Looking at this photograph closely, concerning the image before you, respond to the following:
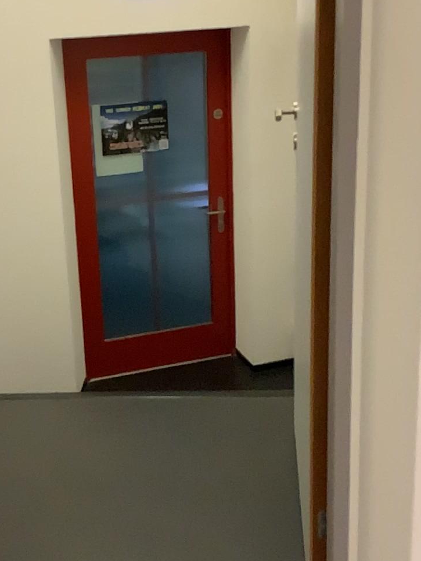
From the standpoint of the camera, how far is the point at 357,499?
1712 mm

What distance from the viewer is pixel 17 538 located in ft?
7.89

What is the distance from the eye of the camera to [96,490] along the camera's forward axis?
263 cm

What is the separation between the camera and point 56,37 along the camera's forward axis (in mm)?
4690

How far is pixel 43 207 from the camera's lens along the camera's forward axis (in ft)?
15.9

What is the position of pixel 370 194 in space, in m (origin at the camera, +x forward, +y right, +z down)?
(1.56, 0.27, -0.14)

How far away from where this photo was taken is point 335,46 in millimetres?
1694

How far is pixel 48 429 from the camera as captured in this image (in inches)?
117

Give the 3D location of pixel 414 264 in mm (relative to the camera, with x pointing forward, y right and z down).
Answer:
(1232, 268, -22)

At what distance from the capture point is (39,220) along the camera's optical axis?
16.0 feet

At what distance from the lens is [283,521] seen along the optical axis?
2476 mm
